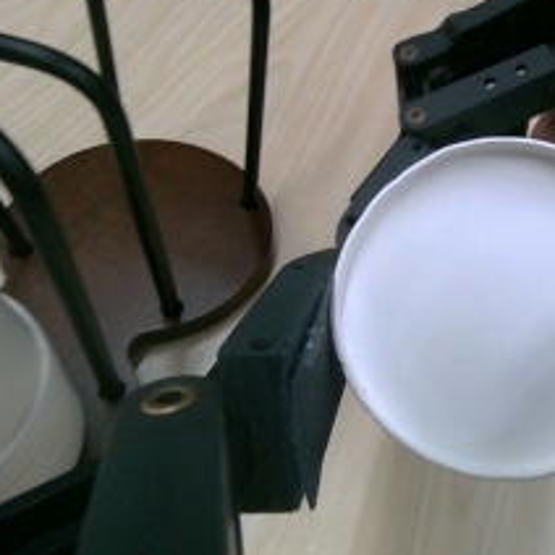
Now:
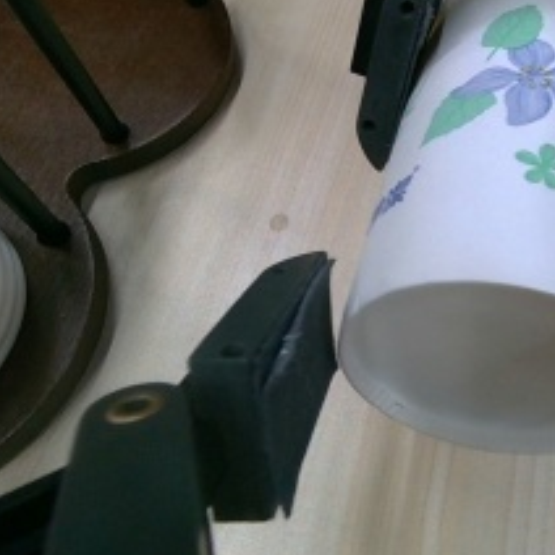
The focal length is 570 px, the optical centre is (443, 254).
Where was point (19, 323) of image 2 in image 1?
[74, 464]
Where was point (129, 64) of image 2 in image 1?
[190, 251]
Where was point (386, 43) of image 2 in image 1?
moved
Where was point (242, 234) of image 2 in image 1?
hidden
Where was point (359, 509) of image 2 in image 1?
out of view
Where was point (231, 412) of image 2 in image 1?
on the gripper
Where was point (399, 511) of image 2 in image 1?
out of view
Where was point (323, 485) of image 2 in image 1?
out of view
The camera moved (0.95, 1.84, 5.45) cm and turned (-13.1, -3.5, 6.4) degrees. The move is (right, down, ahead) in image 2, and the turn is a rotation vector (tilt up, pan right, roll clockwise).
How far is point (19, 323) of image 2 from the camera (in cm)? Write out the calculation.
In image 1: (74, 464)
Lens distortion: small
Corrected for the turn = (74, 464) rotated by (13.1, 3.5, -6.4) degrees = (158, 354)
Shift in x = 158 - 19 = 139 px
Pixels from centre = 158 - 443 = -285 px
Depth = (focal length * move right - pixels from centre * move ahead) / shift = (570 * 0.95 - (-285) * 5.45) / 139 = (541.5 - (-1553.25)) / 139 = 2094.75 / 139 = 15.1 cm
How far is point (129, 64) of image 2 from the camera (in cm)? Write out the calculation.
In image 1: (190, 251)
Lens distortion: small
Corrected for the turn = (190, 251) rotated by (13.1, 3.5, -6.4) degrees = (220, 147)
Shift in x = 220 - 129 = 91 px
Pixels from centre = 220 - 443 = -223 px
Depth = (focal length * move right - pixels from centre * move ahead) / shift = (570 * 0.95 - (-223) * 5.45) / 91 = (541.5 - (-1215.35)) / 91 = 1756.85 / 91 = 19.3 cm
